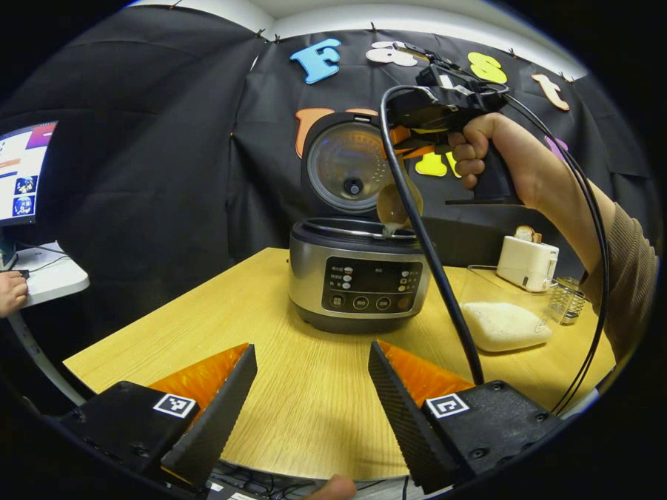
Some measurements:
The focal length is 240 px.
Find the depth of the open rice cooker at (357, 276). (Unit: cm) 25.2 cm
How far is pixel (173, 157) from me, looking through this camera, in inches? 23.5 in
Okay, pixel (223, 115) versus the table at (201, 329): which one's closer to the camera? The table at (201, 329)
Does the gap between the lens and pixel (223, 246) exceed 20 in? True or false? True
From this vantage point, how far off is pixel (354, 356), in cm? 24.4 cm
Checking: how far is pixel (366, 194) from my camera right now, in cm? 44.6 cm
